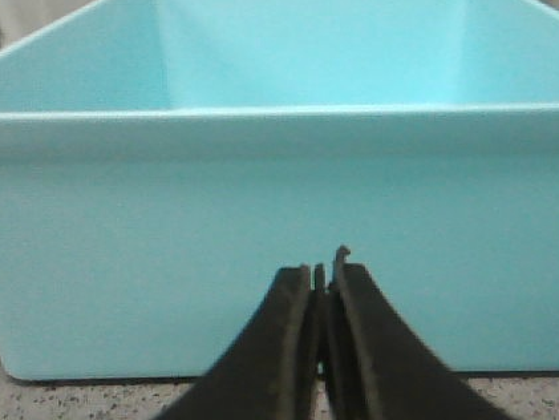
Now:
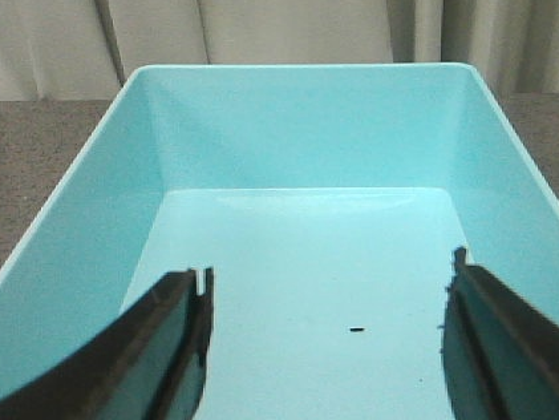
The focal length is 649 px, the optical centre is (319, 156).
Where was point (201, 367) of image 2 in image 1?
on the gripper
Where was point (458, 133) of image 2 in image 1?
[463, 38]
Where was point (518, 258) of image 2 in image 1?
[526, 100]
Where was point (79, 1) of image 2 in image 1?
out of view
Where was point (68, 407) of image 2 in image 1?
on the gripper
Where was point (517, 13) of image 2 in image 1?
out of view
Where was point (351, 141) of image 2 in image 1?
[356, 53]
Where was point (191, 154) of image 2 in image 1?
[197, 70]
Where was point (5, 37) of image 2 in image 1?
out of view
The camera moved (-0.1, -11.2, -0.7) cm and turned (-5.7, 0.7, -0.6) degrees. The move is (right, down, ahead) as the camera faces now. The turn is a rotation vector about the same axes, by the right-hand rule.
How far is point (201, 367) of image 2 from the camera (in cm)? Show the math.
Match in image 1: it moves with the camera, so can't triangulate
Estimated depth ~ 11.2 cm
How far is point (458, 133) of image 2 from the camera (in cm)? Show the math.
Match in image 1: (463, 38)
Lens distortion: small
Corrected for the turn = (463, 38) rotated by (5.7, -0.7, 0.6) degrees = (460, -28)
Disparity in y = -28 - 133 = -161 px
Pixels from centre = -28 - 156 = -184 px
Depth = (focal length * move down - pixels from centre * move ahead) / disparity = (649 * (-11.2) - (-184) * (-0.7)) / (-161) = (-7268.8 - 128.8) / (-161) = -7397.6 / (-161) = 45.9 cm
